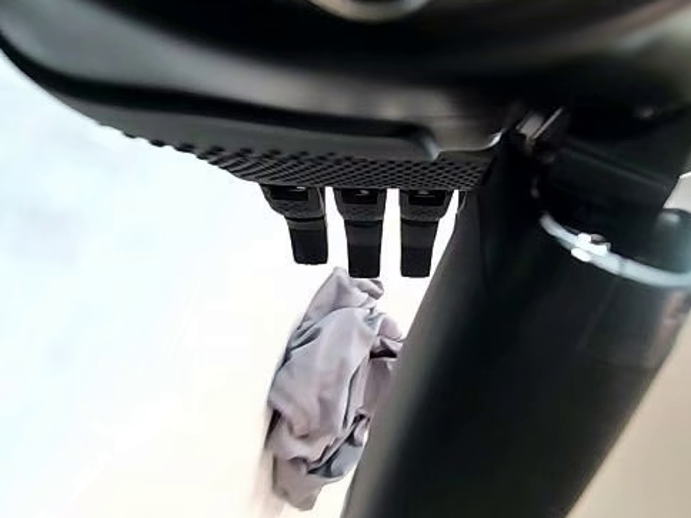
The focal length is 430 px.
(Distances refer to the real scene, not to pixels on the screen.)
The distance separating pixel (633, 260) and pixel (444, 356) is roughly 35 millimeters.
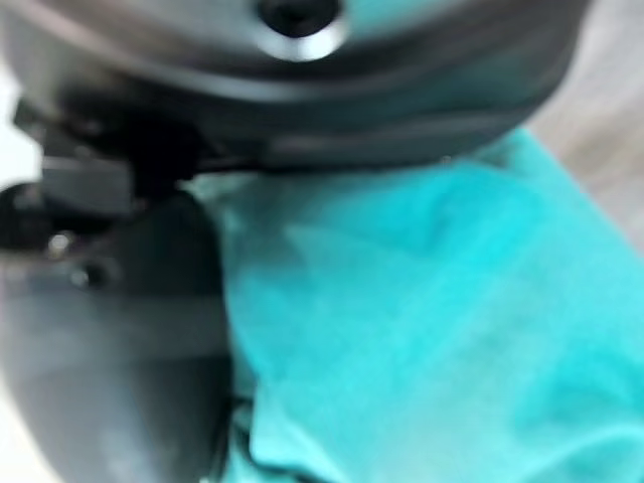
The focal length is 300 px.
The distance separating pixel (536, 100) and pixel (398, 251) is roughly 44 millimeters.
